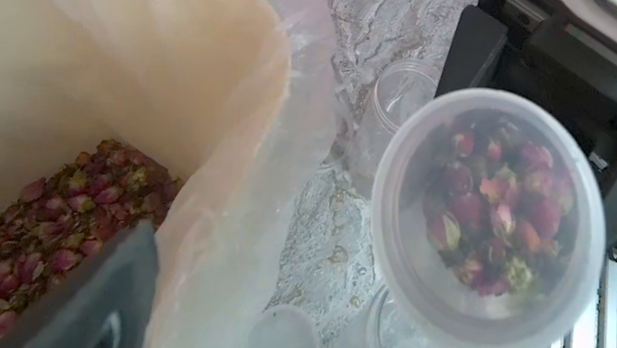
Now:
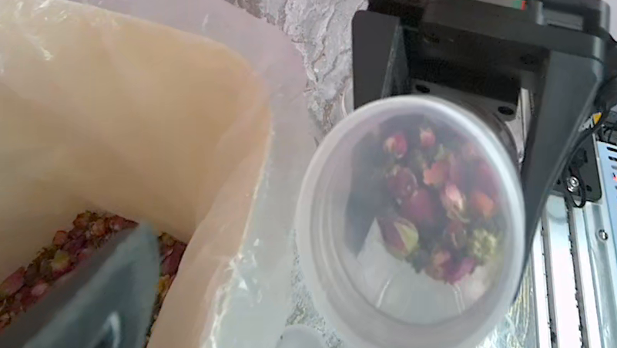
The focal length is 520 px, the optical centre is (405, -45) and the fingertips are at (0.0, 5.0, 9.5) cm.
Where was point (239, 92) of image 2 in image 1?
[261, 44]
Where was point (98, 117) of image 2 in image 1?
[125, 43]
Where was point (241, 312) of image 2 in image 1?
[216, 275]
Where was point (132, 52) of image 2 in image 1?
out of view
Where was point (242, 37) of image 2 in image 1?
out of view
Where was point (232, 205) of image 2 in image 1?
[228, 159]
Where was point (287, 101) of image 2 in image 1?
[309, 65]
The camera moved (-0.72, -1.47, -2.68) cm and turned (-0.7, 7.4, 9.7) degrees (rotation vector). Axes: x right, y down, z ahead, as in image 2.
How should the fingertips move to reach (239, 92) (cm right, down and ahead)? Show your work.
In image 1: (261, 44)
Lens distortion: small
With the camera's turn undone = (261, 44) rotated by (0.7, -7.4, -9.7) degrees = (204, 71)
Parallax in x = 204 − 239 = -35 px
Pixels from centre = 204 − 405 = -201 px
Depth = (focal length × move right − pixels from centre × move ahead) / parallax = (520 × (-0.72) − (-201) × (-2.68)) / (-35) = (-374.4 − 538.68) / (-35) = -913.08 / (-35) = 26.1 cm
Right of the camera ≈ -8.4 cm
Down from the camera ≈ 6.4 cm
From the fingertips = (right, down, depth) − fingertips = (-8.4, 6.4, 26.1) − (0.0, 5.0, 9.5) = (-8.4, 1.4, 16.6) cm
Between the fingers? no
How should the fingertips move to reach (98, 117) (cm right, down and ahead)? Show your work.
In image 1: (125, 43)
Lens distortion: small
With the camera's turn undone = (125, 43) rotated by (0.7, -7.4, -9.7) degrees = (53, 99)
Parallax in x = 53 − 98 = -45 px
Pixels from centre = 53 − 405 = -352 px
Depth = (focal length × move right − pixels from centre × move ahead) / parallax = (520 × (-0.72) − (-352) × (-2.68)) / (-45) = (-374.4 − 943.36) / (-45) = -1317.76 / (-45) = 29.3 cm
Right of the camera ≈ -17.4 cm
Down from the camera ≈ 8.5 cm
From the fingertips = (right, down, depth) − fingertips = (-17.4, 8.5, 29.3) − (0.0, 5.0, 9.5) = (-17.4, 3.5, 19.8) cm
Between the fingers? no
